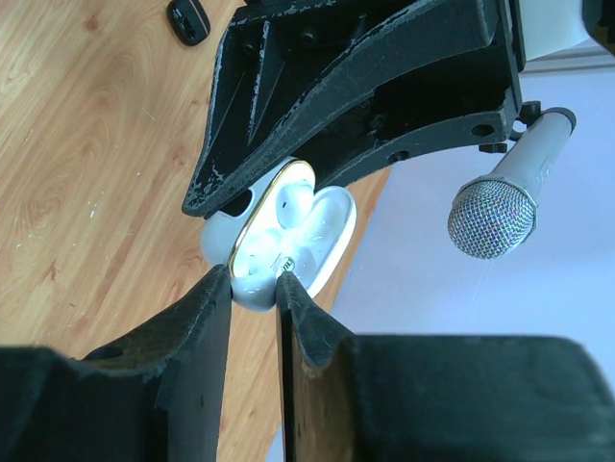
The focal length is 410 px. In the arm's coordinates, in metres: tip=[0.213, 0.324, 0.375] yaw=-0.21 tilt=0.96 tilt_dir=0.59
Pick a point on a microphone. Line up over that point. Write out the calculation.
Microphone: at (492, 217)
Going straight down, the gripper lands at: (252, 278)
Gap right in the image ≈ 0.161 m
Gap up in the image ≈ 0.001 m
Image right, in the arm's axes = (cos(yaw), sin(yaw)) = (cos(-0.21), sin(-0.21)) = (0.978, -0.208)
Image up, in the arm's axes = (-sin(yaw), cos(yaw)) = (0.208, 0.978)
Move = gap right × image right + gap up × image up = 0.161 × (0.978, -0.208) + 0.001 × (0.208, 0.978) = (0.158, -0.033) m
New position = tip + move = (0.213, 0.324) + (0.158, -0.033) = (0.371, 0.291) m
Distance to move = √(0.158² + (-0.033)²) = 0.161 m
Lined up to begin with (within 0.02 m)? 0.161 ≥ 0.02, so no
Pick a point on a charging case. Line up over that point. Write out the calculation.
Charging case: at (262, 249)
Going straight down, the gripper lands at: (252, 278)
Gap right in the image ≈ 0.006 m
Gap up in the image ≈ 0.009 m
Image right, in the arm's axes = (cos(yaw), sin(yaw)) = (cos(-0.21), sin(-0.21)) = (0.978, -0.208)
Image up, in the arm's axes = (-sin(yaw), cos(yaw)) = (0.208, 0.978)
Move = gap right × image right + gap up × image up = 0.006 × (0.978, -0.208) + 0.009 × (0.208, 0.978) = (0.008, 0.008) m
New position = tip + move = (0.213, 0.324) + (0.008, 0.008) = (0.221, 0.332) m
Distance to move = √(0.008² + 0.008²) = 0.011 m
Lined up to begin with (within 0.02 m)? 0.011 < 0.02, so yes
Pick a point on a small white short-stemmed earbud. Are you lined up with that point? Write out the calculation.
Small white short-stemmed earbud: at (297, 196)
Going straight down, the gripper lands at: (252, 278)
Gap right in the image ≈ 0.021 m
Gap up in the image ≈ 0.028 m
Image right, in the arm's axes = (cos(yaw), sin(yaw)) = (cos(-0.21), sin(-0.21)) = (0.978, -0.208)
Image up, in the arm's axes = (-sin(yaw), cos(yaw)) = (0.208, 0.978)
Move = gap right × image right + gap up × image up = 0.021 × (0.978, -0.208) + 0.028 × (0.208, 0.978) = (0.026, 0.023) m
New position = tip + move = (0.213, 0.324) + (0.026, 0.023) = (0.239, 0.347) m
Distance to move = √(0.026² + 0.023²) = 0.035 m
Lined up (within 0.02 m)? 0.035 ≥ 0.02, so no
